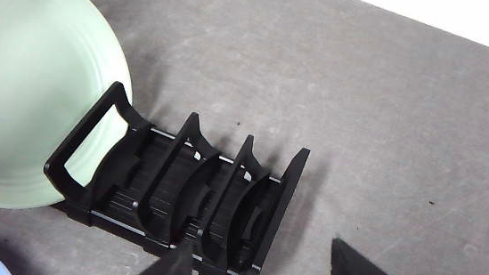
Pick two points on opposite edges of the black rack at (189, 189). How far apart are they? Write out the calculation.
Physical size ≈ 18.5 cm
Edges: (67, 136), (279, 223)
Size in the image = sqrt((279 - 67)^2 + (223 - 136)^2) = 229 px
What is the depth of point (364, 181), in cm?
43.0
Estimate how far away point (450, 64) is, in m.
0.542
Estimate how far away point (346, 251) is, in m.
0.110
